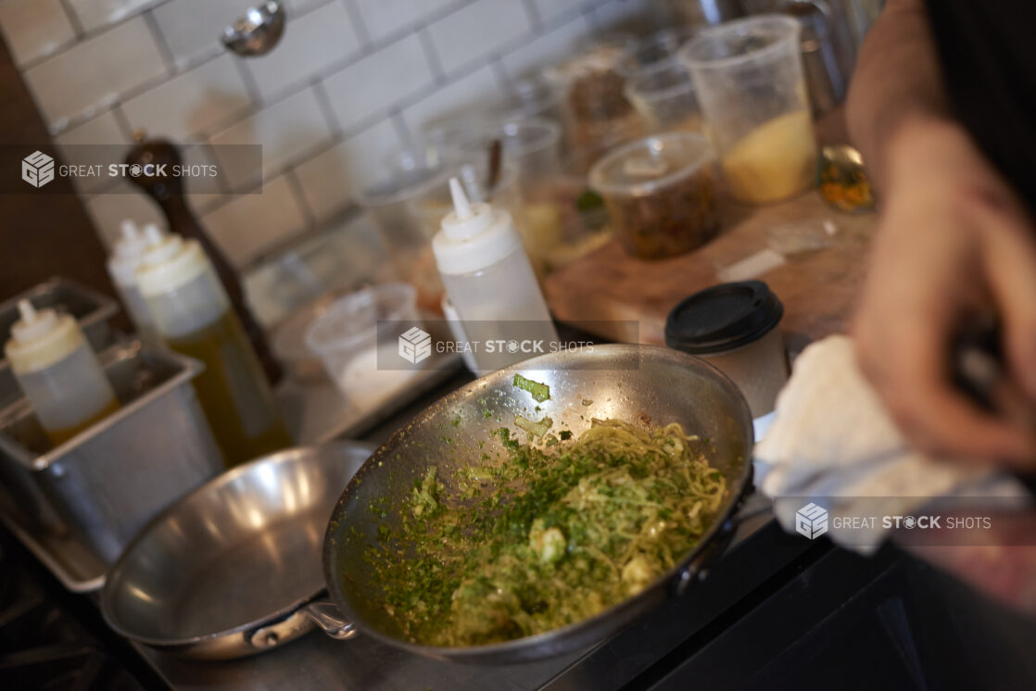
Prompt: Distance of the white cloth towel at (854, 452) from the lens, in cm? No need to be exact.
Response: 70 centimeters

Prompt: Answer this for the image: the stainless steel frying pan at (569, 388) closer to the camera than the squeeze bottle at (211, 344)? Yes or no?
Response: Yes

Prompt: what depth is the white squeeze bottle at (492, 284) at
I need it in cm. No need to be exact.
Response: 97 centimeters

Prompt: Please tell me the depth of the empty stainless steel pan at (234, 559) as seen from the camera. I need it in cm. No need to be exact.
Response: 102 centimeters

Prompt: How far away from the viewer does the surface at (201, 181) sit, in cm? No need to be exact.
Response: 135 centimeters

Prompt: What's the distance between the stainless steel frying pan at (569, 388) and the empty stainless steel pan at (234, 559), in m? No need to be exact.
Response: 0.30 meters

